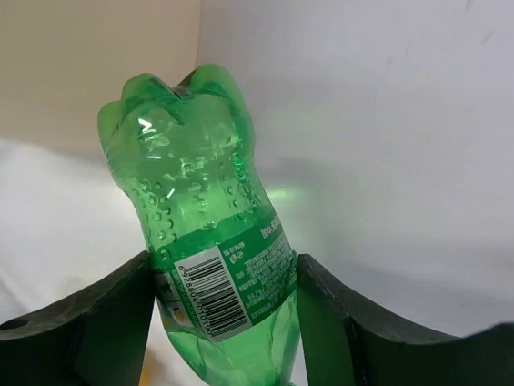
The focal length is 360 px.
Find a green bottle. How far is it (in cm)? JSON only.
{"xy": [178, 145], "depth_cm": 12.0}
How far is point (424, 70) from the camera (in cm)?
24.7
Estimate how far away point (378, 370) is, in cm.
5.4
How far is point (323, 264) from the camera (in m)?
0.257
